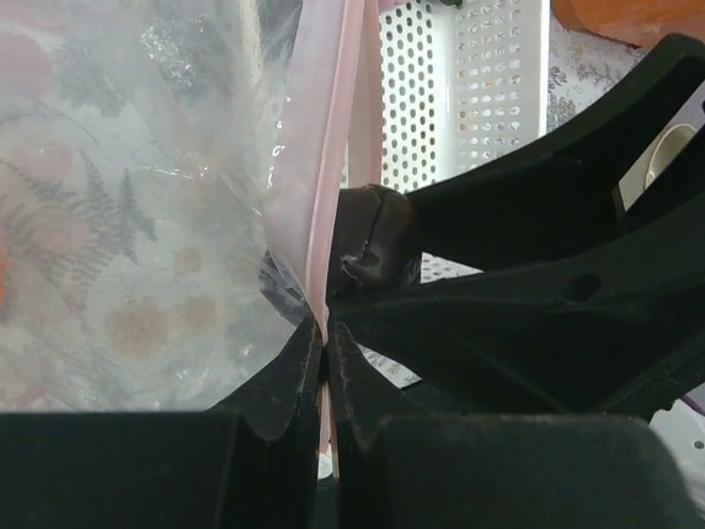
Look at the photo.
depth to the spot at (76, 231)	0.28 metres
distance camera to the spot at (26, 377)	0.28 metres
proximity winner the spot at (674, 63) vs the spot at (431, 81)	the spot at (674, 63)
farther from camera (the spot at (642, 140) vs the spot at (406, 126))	the spot at (406, 126)
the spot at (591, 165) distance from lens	0.17 metres
